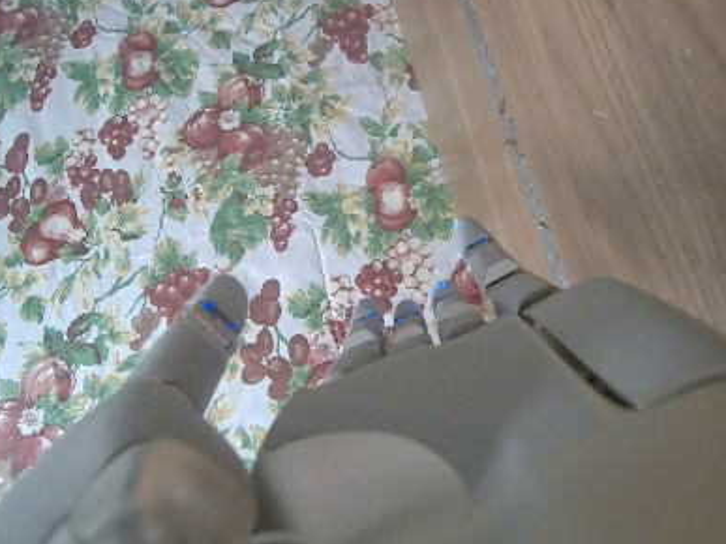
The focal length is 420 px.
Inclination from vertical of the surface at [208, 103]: 1°
